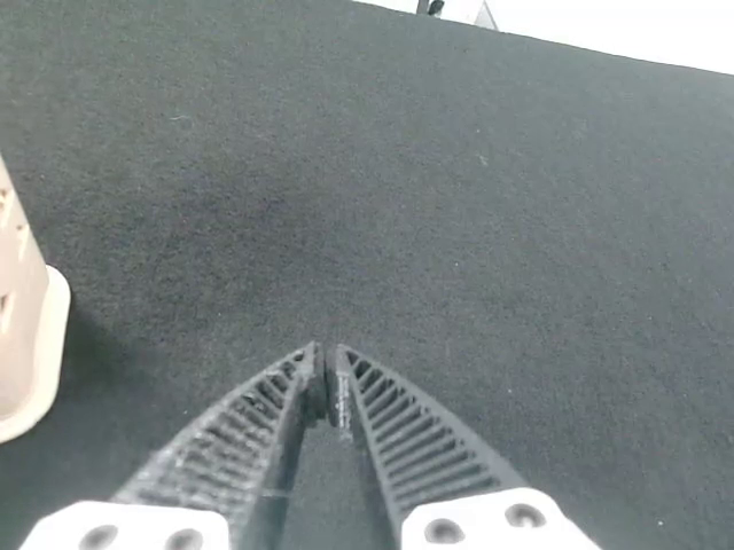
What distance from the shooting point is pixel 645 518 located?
18.4cm

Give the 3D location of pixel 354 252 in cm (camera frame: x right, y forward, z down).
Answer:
(-0.2, 23.0, -0.7)

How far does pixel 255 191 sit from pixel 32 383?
0.116 metres

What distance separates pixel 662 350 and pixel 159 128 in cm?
25.1

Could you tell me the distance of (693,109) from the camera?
340 millimetres

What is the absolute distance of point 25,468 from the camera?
0.162 metres

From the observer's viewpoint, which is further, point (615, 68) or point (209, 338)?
point (615, 68)

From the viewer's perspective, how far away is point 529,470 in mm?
188

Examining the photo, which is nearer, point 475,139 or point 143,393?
point 143,393

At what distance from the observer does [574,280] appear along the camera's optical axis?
0.791 feet

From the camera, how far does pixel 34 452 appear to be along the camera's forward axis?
0.165 metres

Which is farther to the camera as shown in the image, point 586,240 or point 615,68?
point 615,68

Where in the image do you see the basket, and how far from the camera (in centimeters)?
(21, 345), 16.1 centimeters

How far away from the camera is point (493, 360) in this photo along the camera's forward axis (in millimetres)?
210

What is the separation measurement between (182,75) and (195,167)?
68mm

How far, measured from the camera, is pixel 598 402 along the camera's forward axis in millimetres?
207

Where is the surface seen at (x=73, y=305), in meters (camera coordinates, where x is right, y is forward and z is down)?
(-0.106, 0.194, 0.014)

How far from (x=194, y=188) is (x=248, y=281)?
0.055 metres
